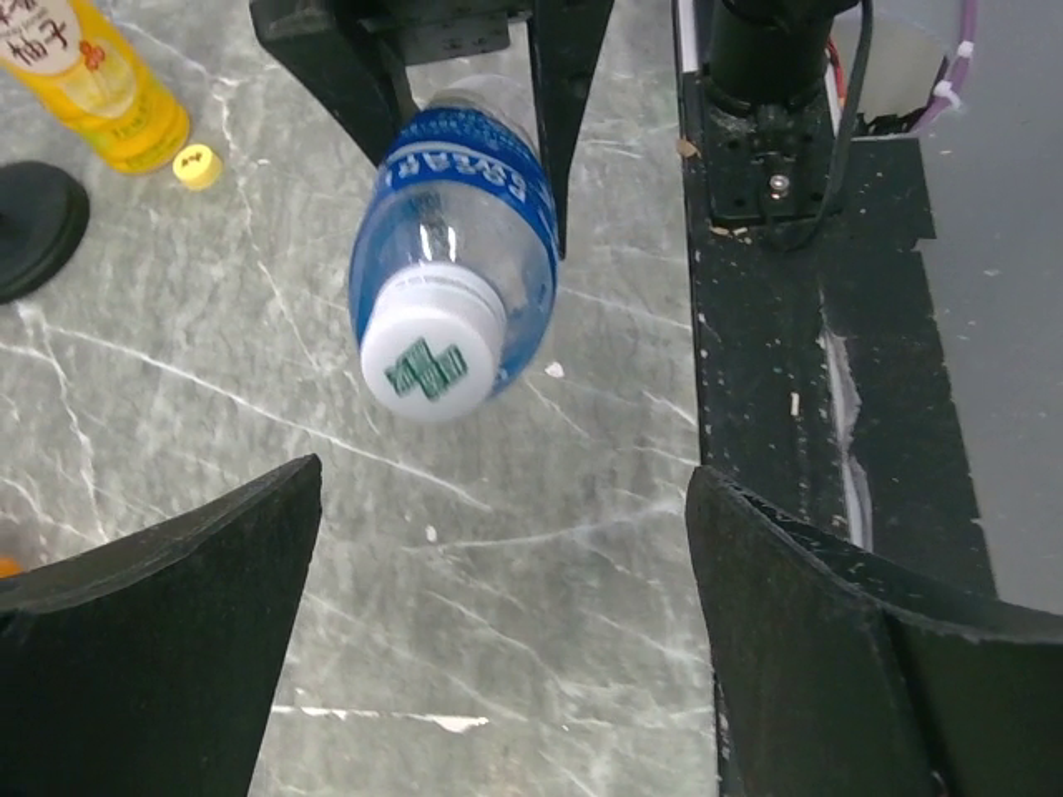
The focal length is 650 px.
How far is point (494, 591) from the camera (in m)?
0.31
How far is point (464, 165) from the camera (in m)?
0.15
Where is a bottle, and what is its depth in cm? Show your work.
Pixel: (60, 48)
Opposite edges: (53, 112), (123, 41)
Span in the image = √((123 - 53)² + (112 - 41)²) = 100 px
Actual span ≈ 6.2 cm
Depth = focal length × actual span / span in the image = 650 × 6.2 / 100 = 40.3 cm
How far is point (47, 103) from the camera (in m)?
0.40
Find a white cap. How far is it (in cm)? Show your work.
Pixel: (434, 339)
Opposite edges: (409, 416), (459, 265)
Span in the image = √((459 - 409)² + (416 - 265)²) = 159 px
Actual span ≈ 3.5 cm
Depth = focal length × actual span / span in the image = 650 × 3.5 / 159 = 14.3 cm
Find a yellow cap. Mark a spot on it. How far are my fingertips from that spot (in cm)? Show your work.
Where the fingertips would meet: pixel (503, 480), depth ≈ 14.9 cm
Yellow cap: pixel (196, 166), depth ≈ 44.0 cm
Ahead = object depth - fingertip depth = 44.0 - 14.9 = 29.1 cm
Right of the fingertips ≈ -22.1 cm
Down from the fingertips ≈ -17.9 cm
Distance = √(ahead² + right² + down²) = √(29.1² + (-22.1)² + (-17.9)²) = 40.7 cm
